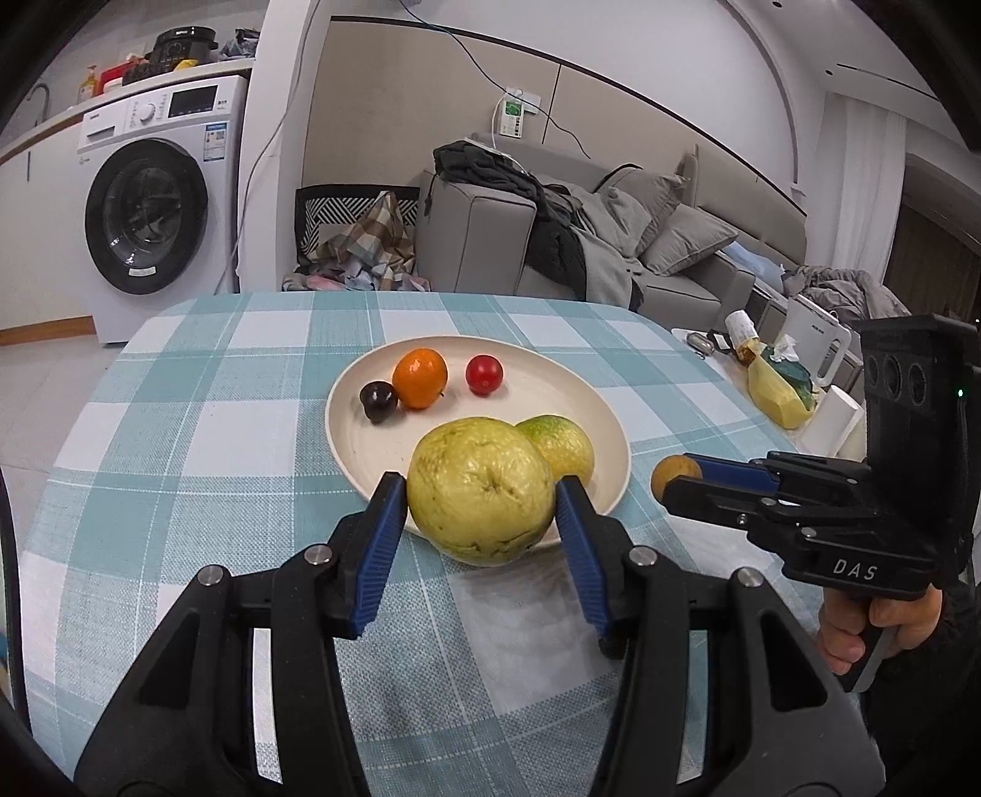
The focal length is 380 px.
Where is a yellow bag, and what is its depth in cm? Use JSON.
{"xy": [775, 392], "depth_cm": 53.2}
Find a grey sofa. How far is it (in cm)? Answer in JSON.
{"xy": [677, 297], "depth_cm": 123.2}
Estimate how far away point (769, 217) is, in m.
1.913
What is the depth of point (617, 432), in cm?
25.1
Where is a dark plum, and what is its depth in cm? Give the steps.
Position in the image: (379, 401)
Edge pixels: (370, 382), (387, 418)
Size in pixels = sqrt((387 - 370)^2 + (418 - 382)^2) = 40 px
Actual size ≈ 2.6 cm
Depth = focal length * actual size / size in pixels = 380 * 2.6 / 40 = 24.7 cm
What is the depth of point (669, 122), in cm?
149.4
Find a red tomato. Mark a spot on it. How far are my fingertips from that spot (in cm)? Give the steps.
Where the fingertips would meet: pixel (479, 482), depth ≈ 13.1 cm
Red tomato: pixel (484, 374), depth ≈ 28.1 cm
Ahead = object depth - fingertip depth = 28.1 - 13.1 = 15.0 cm
Right of the fingertips ≈ 0.3 cm
Down from the fingertips ≈ -4.2 cm
Total distance = sqrt(ahead^2 + right^2 + down^2) = sqrt(15.0^2 + 0.3^2 + (-4.2)^2) = 15.6 cm
